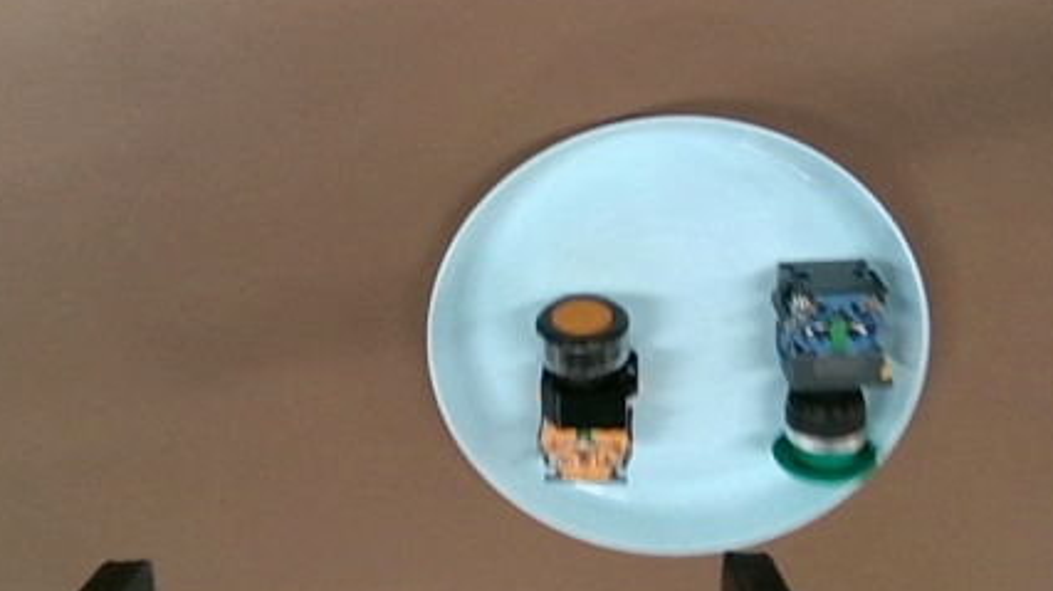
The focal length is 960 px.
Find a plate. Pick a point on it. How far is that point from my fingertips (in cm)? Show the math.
Where the fingertips would meet: pixel (444, 575), depth ≈ 16.4 cm
Plate: pixel (695, 231), depth ≈ 35.3 cm
Ahead = object depth − fingertip depth = 35.3 − 16.4 = 18.9 cm
Right of the fingertips ≈ 8.1 cm
Down from the fingertips ≈ -5.6 cm
Straight-line distance = √(ahead² + right² + down²) = √(18.9² + 8.1² + (-5.6)²) = 21.3 cm
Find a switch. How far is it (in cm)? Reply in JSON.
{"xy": [587, 389], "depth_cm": 35.0}
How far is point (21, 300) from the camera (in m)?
0.393
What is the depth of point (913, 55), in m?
0.324
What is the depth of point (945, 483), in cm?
38.5
